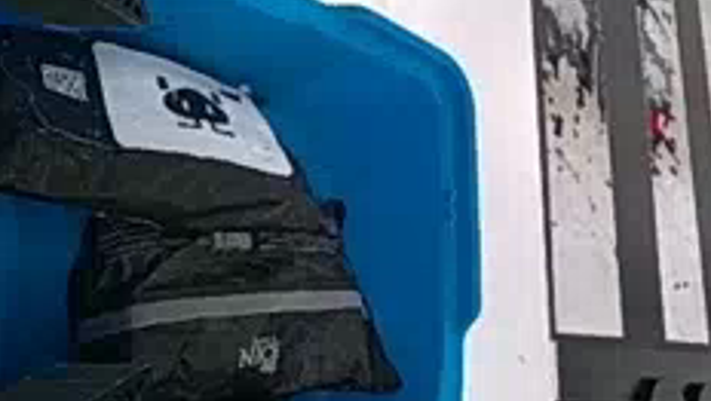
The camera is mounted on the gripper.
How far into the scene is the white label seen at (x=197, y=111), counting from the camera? From the look of it, the white label seen at (x=197, y=111) is 24.9 centimeters from the camera.
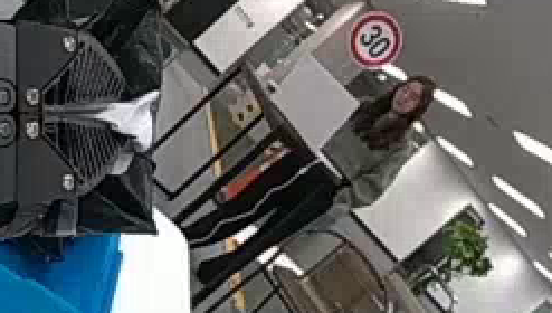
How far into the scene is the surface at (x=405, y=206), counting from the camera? From the look of it, the surface at (x=405, y=206) is 790.8 centimeters from the camera.
